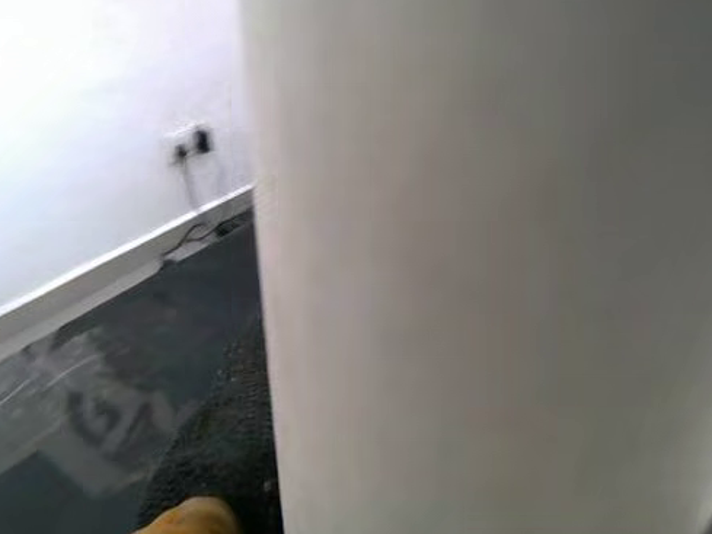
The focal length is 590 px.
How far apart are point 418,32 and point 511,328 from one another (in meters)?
0.025

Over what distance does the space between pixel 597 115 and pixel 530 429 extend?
2.6 cm

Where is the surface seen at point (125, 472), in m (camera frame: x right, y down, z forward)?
(-0.089, 0.079, 0.226)

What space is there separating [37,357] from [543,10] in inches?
11.72

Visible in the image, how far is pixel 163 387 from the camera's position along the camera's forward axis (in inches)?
10.45

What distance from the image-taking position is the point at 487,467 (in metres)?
0.051

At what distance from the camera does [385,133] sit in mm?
47

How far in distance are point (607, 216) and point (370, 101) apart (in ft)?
0.068

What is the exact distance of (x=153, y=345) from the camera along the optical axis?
11.41 inches

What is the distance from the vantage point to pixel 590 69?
4.4 centimetres

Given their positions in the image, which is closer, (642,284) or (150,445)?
(642,284)

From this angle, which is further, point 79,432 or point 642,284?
point 79,432

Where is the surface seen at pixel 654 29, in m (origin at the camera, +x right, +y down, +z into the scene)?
(0.022, -0.018, 0.044)

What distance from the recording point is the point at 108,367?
27.7 cm

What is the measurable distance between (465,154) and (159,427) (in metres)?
0.232

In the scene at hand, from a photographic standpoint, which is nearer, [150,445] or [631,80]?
[631,80]

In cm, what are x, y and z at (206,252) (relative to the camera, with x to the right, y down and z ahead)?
(-9.2, -0.9, 36.4)

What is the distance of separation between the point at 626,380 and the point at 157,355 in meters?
0.266

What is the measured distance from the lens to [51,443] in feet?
0.788

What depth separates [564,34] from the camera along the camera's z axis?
44 mm

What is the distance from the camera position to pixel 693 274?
0.046 metres
